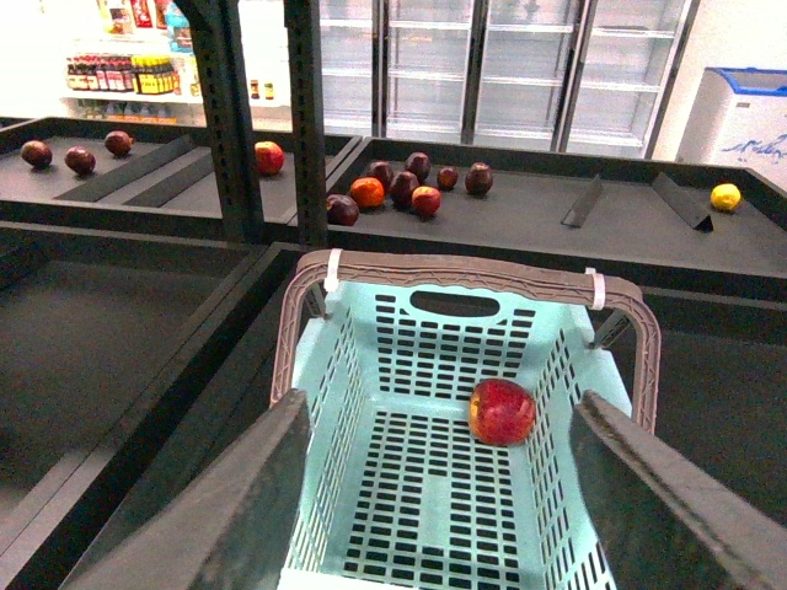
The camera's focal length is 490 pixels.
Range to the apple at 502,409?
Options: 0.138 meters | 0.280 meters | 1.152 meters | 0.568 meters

0.568 meters

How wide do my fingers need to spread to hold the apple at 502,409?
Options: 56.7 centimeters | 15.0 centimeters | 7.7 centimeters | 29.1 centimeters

7.7 centimeters

